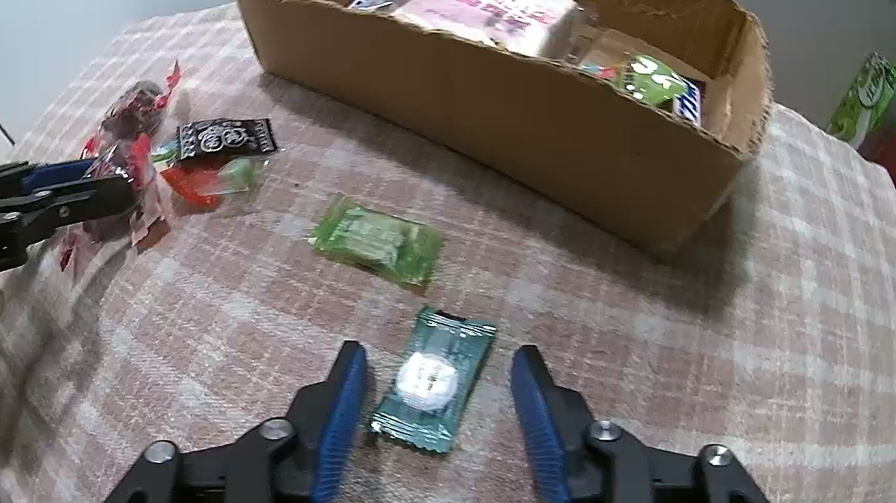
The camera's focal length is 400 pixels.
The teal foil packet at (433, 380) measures 2.3 centimeters across.
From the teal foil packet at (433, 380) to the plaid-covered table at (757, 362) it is 12.7 centimeters.
